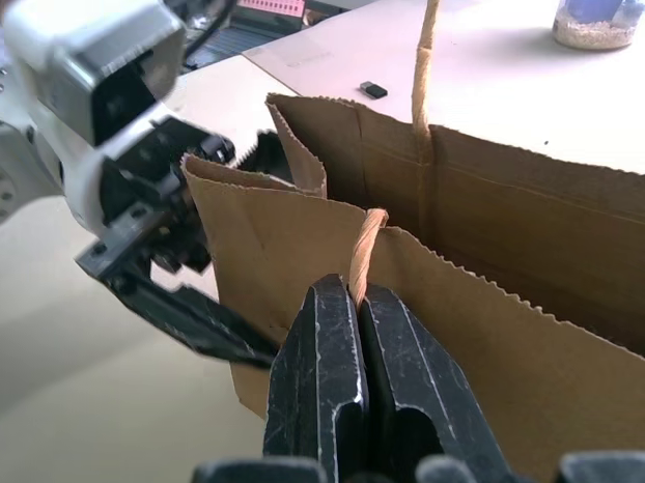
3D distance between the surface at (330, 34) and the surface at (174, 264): 484 mm.
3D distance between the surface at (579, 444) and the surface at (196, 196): 117 mm.
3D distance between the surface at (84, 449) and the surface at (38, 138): 145 mm.
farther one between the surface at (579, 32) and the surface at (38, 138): The surface at (579, 32).
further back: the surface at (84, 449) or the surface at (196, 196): The surface at (84, 449).
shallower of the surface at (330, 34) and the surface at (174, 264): The surface at (174, 264).
